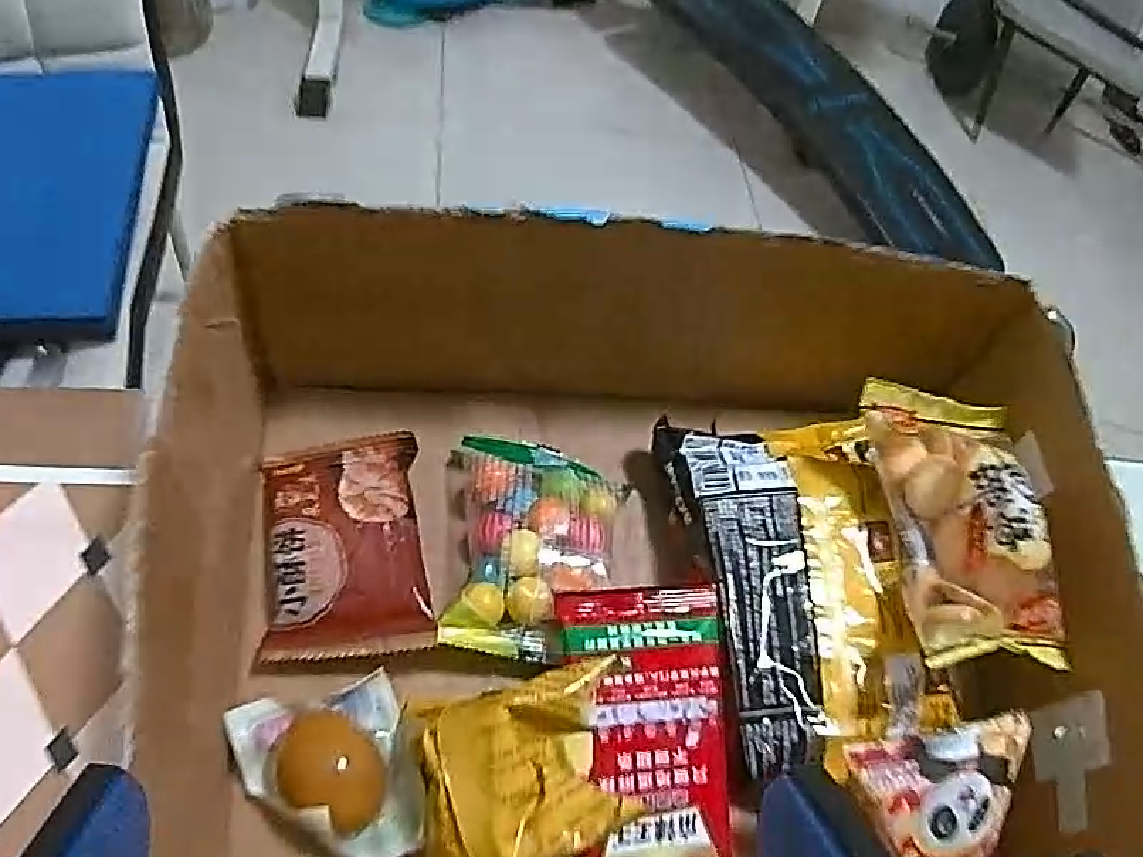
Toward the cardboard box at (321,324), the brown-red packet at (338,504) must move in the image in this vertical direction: up.
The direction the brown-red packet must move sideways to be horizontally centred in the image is right.
